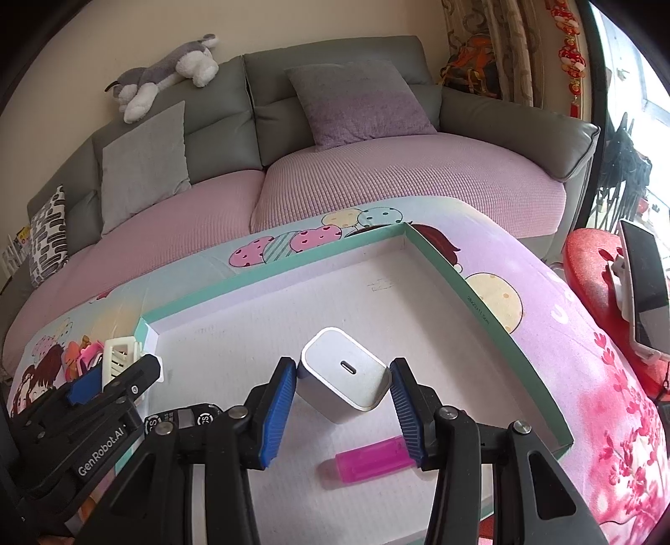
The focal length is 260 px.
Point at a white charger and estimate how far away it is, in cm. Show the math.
Location: (343, 381)
Edge pixels: (303, 348), (375, 406)
Apparent span = √((375 - 303)² + (406 - 348)²) = 92 px
Actual span ≈ 4.0 cm
Distance from the camera = focal length · actual span / apparent span = 260 · 4.0 / 92 = 11.3 cm
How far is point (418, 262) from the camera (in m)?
0.228
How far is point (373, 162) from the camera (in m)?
0.494
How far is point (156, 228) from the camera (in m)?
0.486
